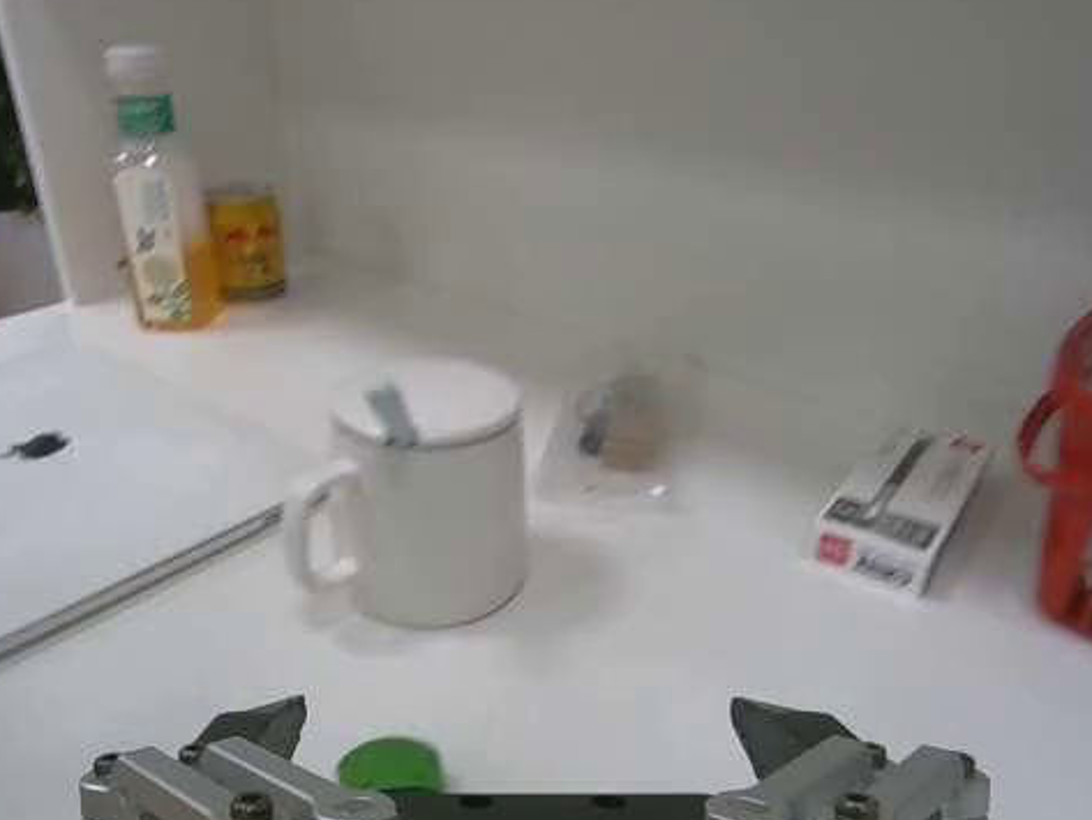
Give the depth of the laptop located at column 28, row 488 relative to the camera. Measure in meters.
0.502 meters
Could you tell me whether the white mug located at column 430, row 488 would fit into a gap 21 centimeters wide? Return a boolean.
true
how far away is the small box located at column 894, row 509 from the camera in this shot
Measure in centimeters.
45.7 centimeters
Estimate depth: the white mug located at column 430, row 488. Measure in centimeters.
37.8 centimeters
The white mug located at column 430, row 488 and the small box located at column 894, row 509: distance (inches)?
9.6 inches
